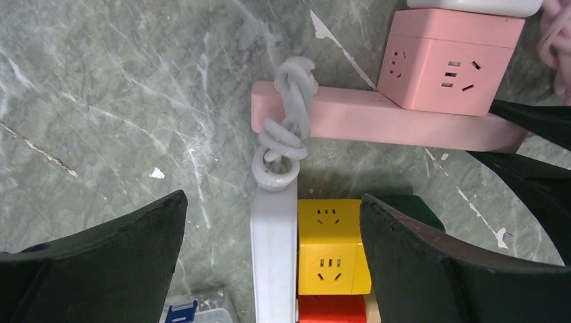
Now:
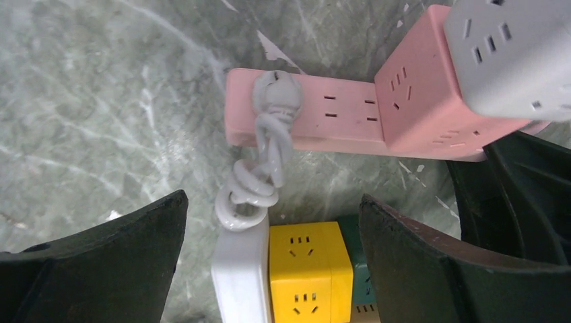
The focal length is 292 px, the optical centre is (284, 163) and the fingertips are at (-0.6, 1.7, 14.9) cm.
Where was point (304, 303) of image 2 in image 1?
[328, 268]
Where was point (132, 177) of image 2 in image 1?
[179, 136]
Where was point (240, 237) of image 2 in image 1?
[275, 196]
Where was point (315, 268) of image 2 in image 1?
[341, 235]
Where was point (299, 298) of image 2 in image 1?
[324, 263]
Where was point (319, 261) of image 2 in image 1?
[345, 230]
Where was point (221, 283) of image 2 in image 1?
[258, 235]
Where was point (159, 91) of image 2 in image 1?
[216, 57]
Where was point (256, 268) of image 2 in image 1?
[292, 222]
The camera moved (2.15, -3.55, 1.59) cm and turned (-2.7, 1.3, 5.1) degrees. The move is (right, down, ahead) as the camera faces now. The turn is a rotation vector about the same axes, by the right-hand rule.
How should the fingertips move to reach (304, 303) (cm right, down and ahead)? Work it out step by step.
Same point in image 1: (328, 268)
Lens distortion: small
Corrected for the turn = (328, 268) rotated by (2.7, -1.3, -5.1) degrees = (329, 248)
Disparity in y = 248 − 303 = -55 px
Pixels from centre = 248 − 163 = 85 px
Depth = (focal length × move down − pixels from centre × move ahead) ÷ disparity = (292 × (-3.55) − 85 × 1.59) ÷ (-55) = (-1036.6 − 135.15) ÷ (-55) = -1171.75 ÷ (-55) = 21.3 cm
Right of the camera = (x − centre x) × depth ÷ focal length = (304 − 284) × 21.3 ÷ 292 = 1.5 cm
Down from the camera = (y − centre y) × depth ÷ focal length = (303 − 163) × 21.3 ÷ 292 = 10.2 cm
From the fingertips = (right, down, depth) − fingertips = (1.5, 10.2, 21.3) − (-0.6, 1.7, 14.9) = (2.1, 8.5, 6.4) cm
Between the fingers? no
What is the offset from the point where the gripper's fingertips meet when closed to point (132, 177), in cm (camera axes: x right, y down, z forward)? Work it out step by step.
Same point in image 1: (179, 136)
Lens distortion: small
Corrected for the turn = (179, 136) rotated by (2.7, -1.3, -5.1) degrees = (168, 132)
Disparity in y = 132 − 177 = -45 px
Pixels from centre = 132 − 163 = -31 px
Depth = (focal length × move down − pixels from centre × move ahead) ÷ disparity = (292 × (-3.55) − (-31) × 1.59) ÷ (-45) = (-1036.6 − (-49.29)) ÷ (-45) = -987.31 ÷ (-45) = 21.9 cm
Right of the camera = (x − centre x) × depth ÷ focal length = (132 − 284) × 21.9 ÷ 292 = -11.4 cm
Down from the camera = (y − centre y) × depth ÷ focal length = (177 − 163) × 21.9 ÷ 292 = 1.0 cm
From the fingertips = (right, down, depth) − fingertips = (-11.4, 1.0, 21.9) − (-0.6, 1.7, 14.9) = (-10.8, -0.7, 7.0) cm
Between the fingers? no
